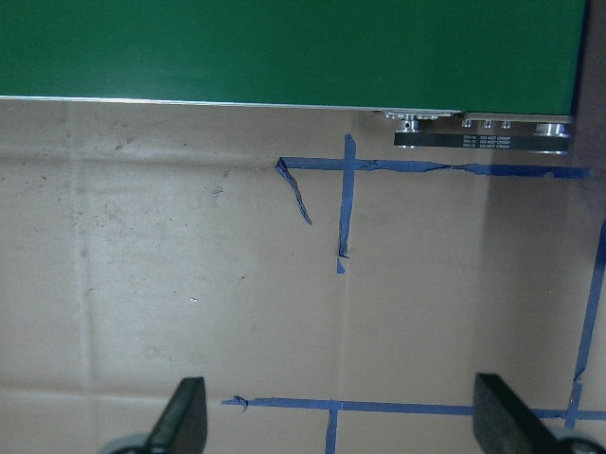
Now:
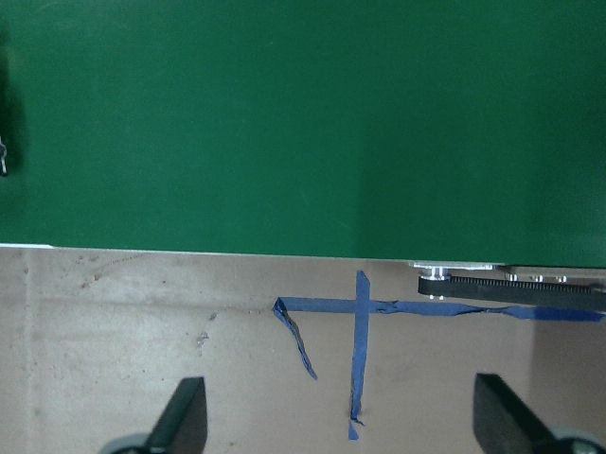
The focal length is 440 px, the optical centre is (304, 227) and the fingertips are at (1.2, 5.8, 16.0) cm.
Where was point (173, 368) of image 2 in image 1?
[195, 216]
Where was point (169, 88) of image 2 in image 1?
out of view
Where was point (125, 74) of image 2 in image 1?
out of view
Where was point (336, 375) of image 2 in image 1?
[327, 221]
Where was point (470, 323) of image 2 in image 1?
[437, 178]
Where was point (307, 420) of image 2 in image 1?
[303, 258]
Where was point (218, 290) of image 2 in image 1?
[230, 151]
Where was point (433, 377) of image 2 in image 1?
[405, 223]
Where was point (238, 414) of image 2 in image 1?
[248, 254]
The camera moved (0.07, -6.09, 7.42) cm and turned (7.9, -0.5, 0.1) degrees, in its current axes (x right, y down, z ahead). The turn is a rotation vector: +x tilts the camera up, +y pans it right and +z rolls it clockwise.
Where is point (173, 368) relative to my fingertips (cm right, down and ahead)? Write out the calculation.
Match in image 1: (195, 216)
Lens distortion: small
With the camera's turn undone = (195, 216) rotated by (-7.9, 0.5, -0.1) degrees = (198, 277)
Parallax in y = 277 - 368 = -91 px
Pixels from centre = 277 - 227 = 50 px
Depth = (focal length · move down - pixels from centre · move ahead) / parallax = (440 · (-6.09) - 50 · 7.42) / (-91) = (-2679.6 - 371) / (-91) = -3050.6 / (-91) = 33.5 cm
Right of the camera = (x - centre x) · depth / focal length = (173 - 304) · 33.5 / 440 = -10.0 cm
Down from the camera = (y - centre y) · depth / focal length = (368 - 227) · 33.5 / 440 = 10.7 cm
From the fingertips = (right, down, depth) - fingertips = (-10.0, 10.7, 33.5) - (1.2, 5.8, 16.0) = (-11.2, 4.9, 17.5) cm
If I closed now, would that point be between the fingertips? no
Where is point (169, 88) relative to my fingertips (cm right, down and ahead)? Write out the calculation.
Match in image 1: out of view, so can't triangulate
Depth ≈ 25.1 cm
Right of the camera = (x - centre x) · depth / focal length = (169 - 304) · 25.1 / 440 = -7.7 cm
Down from the camera = (y - centre y) · depth / focal length = (88 - 227) · 25.1 / 440 = -7.9 cm
From the fingertips = (right, down, depth) - fingertips = (-7.7, -7.9, 25.1) - (1.2, 5.8, 16.0) = (-8.9, -13.7, 9.1) cm
If I closed now, would that point be between the fingertips? no
